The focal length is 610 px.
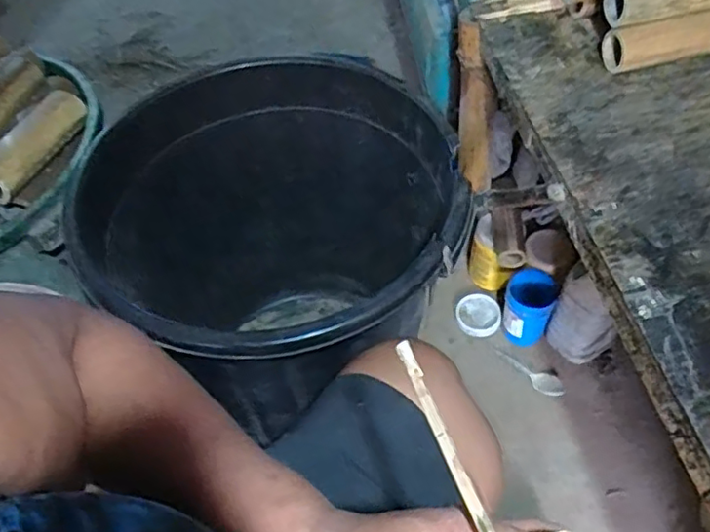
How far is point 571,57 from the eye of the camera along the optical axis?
83.4 cm

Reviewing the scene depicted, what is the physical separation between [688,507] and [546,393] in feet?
0.91

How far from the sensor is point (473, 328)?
121.1 centimetres

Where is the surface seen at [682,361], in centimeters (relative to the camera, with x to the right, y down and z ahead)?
(30.1, 8.7, 56.3)

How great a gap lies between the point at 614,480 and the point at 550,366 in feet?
0.73

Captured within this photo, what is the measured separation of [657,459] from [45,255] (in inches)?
39.25

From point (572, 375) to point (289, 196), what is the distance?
24.31 inches

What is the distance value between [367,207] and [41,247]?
0.57m

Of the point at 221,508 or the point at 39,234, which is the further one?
the point at 39,234

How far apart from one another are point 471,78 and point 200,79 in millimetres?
420

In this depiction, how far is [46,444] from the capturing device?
292 mm

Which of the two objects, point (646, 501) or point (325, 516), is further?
point (646, 501)

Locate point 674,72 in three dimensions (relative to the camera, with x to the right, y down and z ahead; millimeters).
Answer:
(418, -253, 802)

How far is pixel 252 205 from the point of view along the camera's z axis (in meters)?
1.09

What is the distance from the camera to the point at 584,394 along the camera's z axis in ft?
3.65

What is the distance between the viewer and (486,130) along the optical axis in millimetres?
1067

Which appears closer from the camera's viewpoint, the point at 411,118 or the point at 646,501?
the point at 411,118

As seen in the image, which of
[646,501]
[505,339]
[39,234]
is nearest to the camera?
[39,234]

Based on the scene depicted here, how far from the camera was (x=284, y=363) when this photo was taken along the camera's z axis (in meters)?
0.68

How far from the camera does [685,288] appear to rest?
0.61 meters

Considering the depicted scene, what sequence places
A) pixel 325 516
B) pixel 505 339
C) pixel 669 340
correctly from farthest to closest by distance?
pixel 505 339
pixel 669 340
pixel 325 516

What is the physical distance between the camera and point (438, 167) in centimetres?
78.4

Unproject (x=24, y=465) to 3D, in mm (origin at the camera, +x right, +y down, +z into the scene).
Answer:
(-149, 90, 276)
